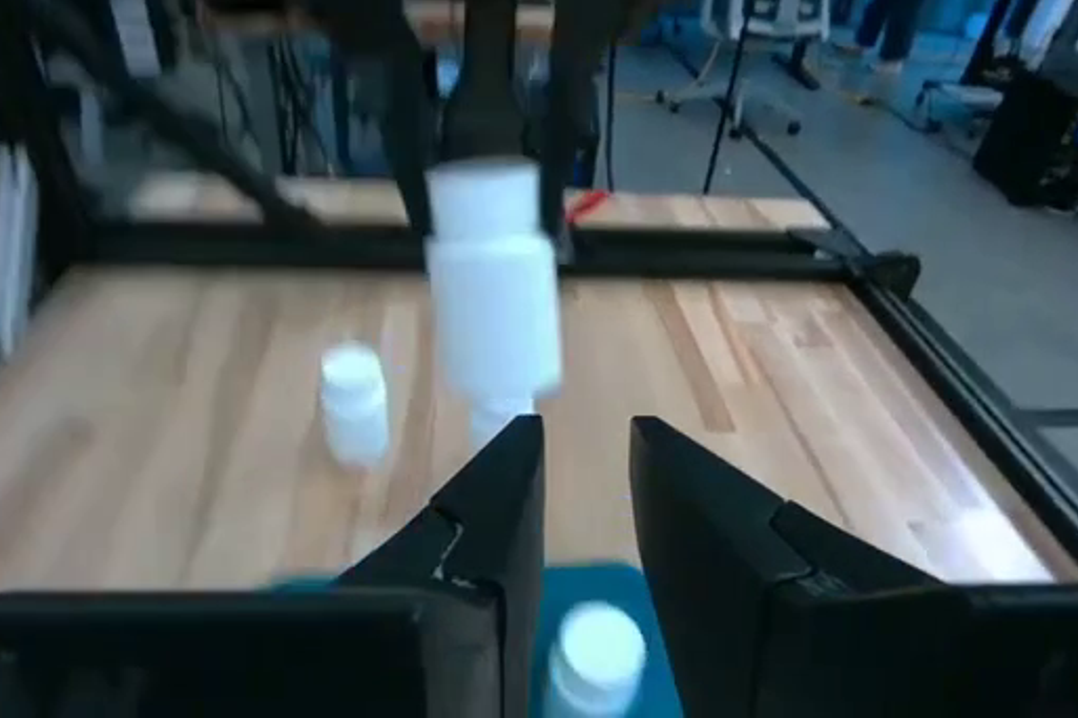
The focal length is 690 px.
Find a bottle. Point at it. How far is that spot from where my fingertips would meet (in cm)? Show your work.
Where the fingertips would meet: pixel (602, 451), depth ≈ 10.9 cm
Bottle: pixel (597, 653), depth ≈ 28.4 cm
Ahead = object depth − fingertip depth = 28.4 − 10.9 = 17.5 cm
Right of the fingertips ≈ 1.5 cm
Down from the fingertips ≈ 11.4 cm
Distance = √(ahead² + right² + down²) = √(17.5² + 1.5² + 11.4²) = 20.9 cm
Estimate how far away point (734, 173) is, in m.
3.129
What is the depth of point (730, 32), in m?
3.298
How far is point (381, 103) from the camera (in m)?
0.197
